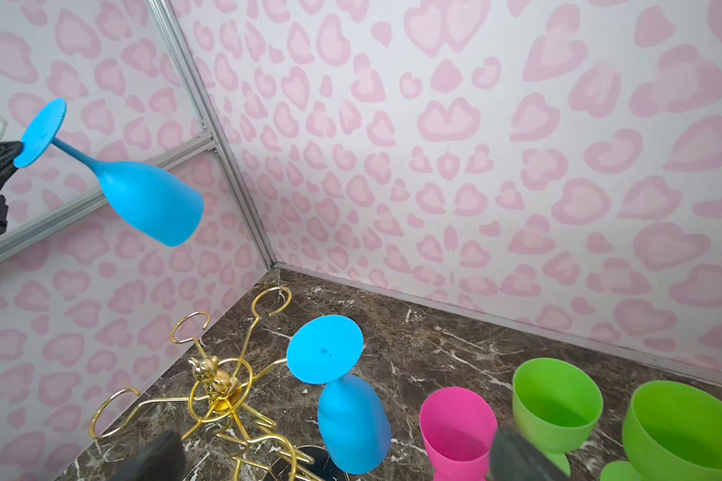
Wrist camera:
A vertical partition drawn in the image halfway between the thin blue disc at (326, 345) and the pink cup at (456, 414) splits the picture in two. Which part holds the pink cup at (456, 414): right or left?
right

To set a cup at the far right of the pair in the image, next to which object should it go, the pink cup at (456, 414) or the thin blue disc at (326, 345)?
the pink cup

